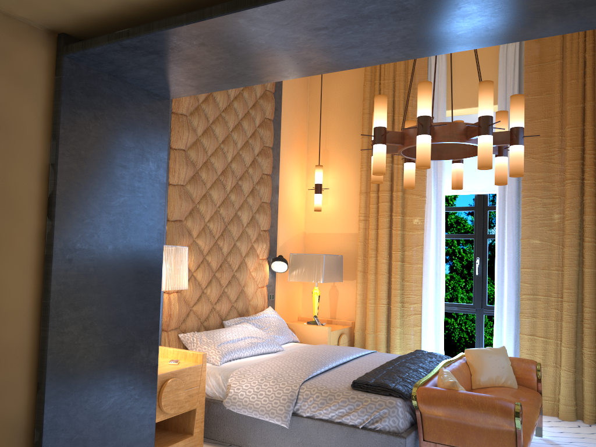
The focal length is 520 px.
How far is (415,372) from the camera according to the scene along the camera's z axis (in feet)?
12.0

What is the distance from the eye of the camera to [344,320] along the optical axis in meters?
5.93

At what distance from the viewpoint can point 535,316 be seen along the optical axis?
485 centimetres

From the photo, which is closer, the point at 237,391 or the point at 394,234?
the point at 237,391

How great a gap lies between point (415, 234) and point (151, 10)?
4.12m

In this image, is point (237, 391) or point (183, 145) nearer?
point (237, 391)

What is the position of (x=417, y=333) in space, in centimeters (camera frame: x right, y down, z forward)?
(124, 103, 537)

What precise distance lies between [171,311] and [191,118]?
1.61m

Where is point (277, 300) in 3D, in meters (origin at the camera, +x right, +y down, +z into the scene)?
(-0.23, 0.73, 5.72)

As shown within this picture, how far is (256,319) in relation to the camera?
495cm

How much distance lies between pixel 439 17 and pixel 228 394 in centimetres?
282

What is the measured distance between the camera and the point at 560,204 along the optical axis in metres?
4.79

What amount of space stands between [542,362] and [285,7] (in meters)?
4.40

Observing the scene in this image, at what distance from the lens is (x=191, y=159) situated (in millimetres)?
4372

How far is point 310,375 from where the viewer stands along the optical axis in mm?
3605

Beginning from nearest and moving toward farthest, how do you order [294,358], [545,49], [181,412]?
1. [181,412]
2. [294,358]
3. [545,49]

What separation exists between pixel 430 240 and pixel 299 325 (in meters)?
1.63

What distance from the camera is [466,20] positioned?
1.57m

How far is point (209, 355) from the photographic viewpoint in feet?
13.1

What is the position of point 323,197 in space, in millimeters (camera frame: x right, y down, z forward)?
(309, -445, 6156)

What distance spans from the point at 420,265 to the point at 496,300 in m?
0.81

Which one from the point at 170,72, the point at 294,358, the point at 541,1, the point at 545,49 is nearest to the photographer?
the point at 541,1
